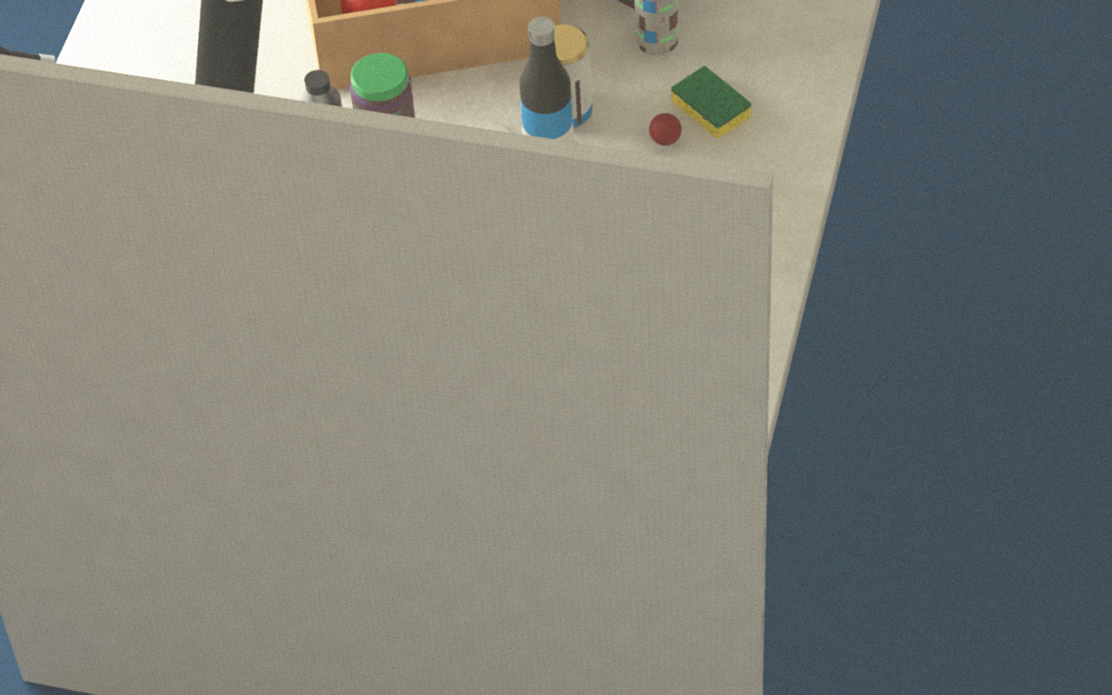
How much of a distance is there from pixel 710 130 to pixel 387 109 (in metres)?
0.400

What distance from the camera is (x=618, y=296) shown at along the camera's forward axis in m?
3.157

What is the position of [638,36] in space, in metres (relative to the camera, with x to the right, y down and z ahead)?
(0.102, -0.384, 3.779)

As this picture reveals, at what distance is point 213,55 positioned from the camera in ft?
10.982

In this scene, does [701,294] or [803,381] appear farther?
[803,381]

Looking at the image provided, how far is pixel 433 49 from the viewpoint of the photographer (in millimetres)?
3757

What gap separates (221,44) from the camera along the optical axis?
332.7 centimetres

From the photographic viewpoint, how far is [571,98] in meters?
3.604

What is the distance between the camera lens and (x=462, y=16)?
372.3 centimetres

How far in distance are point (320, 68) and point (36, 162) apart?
0.607 meters

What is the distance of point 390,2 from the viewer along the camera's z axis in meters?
3.757

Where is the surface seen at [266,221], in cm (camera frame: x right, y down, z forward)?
(-30.2, -13.1, 320.2)

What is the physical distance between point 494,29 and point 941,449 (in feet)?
3.198

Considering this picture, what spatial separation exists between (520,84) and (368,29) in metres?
0.240

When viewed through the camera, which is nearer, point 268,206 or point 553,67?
point 268,206

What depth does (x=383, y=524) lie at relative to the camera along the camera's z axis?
3.602 m

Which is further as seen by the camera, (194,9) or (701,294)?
(194,9)
